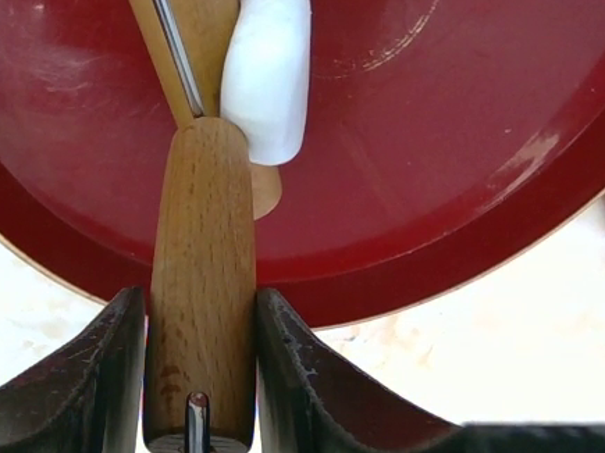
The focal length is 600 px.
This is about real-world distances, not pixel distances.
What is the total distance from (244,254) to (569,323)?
1.028ft

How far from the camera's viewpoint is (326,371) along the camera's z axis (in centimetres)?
9.4

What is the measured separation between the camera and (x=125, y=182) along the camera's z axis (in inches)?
9.33

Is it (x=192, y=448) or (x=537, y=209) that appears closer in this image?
(x=192, y=448)

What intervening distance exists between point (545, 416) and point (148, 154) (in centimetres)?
37.3

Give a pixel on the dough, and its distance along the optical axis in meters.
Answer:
(267, 63), 0.161 meters

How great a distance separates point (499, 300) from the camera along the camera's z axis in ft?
1.184

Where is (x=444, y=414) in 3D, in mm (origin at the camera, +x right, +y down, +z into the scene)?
(94, 127, 425)

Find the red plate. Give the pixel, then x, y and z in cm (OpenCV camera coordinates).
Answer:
(488, 47), at (7.3, -7.1, 25.1)

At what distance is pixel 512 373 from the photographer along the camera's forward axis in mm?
416

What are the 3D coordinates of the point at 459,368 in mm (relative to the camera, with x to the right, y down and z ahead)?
(96, 89, 395)

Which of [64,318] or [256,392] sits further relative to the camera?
[64,318]

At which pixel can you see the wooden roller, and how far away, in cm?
(199,229), 14.0 cm

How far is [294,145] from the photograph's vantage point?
0.183 m

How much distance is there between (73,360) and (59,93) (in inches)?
5.61

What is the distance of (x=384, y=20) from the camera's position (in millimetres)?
228

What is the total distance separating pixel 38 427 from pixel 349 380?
0.150ft

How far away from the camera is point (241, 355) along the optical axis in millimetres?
127

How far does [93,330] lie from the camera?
108 millimetres
